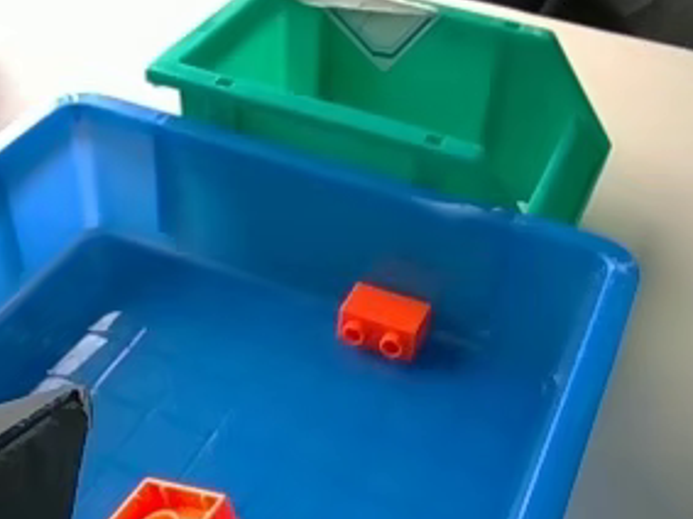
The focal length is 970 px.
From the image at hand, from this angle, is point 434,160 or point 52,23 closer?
point 434,160

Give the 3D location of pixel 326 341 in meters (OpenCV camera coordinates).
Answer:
(-0.008, 0.031, 0.357)

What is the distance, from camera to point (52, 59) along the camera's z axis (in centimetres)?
54.0

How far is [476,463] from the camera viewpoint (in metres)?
0.314

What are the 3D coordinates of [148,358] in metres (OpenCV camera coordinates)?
(-0.072, 0.036, 0.346)

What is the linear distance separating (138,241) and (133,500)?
150 millimetres

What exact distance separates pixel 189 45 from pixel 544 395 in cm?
19.2

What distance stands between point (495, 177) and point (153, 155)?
0.131 meters

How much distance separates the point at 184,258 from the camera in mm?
388

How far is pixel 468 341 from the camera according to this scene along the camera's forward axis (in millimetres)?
357

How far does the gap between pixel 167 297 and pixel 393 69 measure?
0.524 ft

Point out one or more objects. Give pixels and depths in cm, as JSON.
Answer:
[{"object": "green bin", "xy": [370, 86], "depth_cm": 46.3}]

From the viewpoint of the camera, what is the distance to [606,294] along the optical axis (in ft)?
0.995

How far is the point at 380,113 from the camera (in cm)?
46.6

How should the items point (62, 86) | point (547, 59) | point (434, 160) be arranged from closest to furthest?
point (434, 160), point (547, 59), point (62, 86)

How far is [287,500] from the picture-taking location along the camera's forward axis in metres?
0.298

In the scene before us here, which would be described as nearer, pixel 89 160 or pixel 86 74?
pixel 89 160

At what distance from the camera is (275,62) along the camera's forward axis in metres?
0.457
